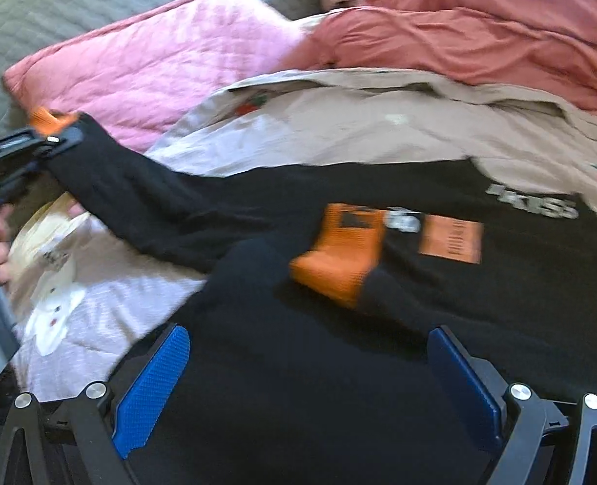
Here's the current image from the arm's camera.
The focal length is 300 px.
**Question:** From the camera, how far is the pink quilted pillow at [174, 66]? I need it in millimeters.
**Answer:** Around 507 millimeters

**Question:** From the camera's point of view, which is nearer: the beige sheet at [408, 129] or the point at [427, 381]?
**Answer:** The point at [427, 381]

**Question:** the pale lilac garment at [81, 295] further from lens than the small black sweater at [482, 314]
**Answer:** Yes

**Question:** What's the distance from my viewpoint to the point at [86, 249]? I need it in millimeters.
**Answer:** Around 301 millimeters

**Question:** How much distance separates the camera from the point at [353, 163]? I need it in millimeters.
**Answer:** Around 306 millimeters

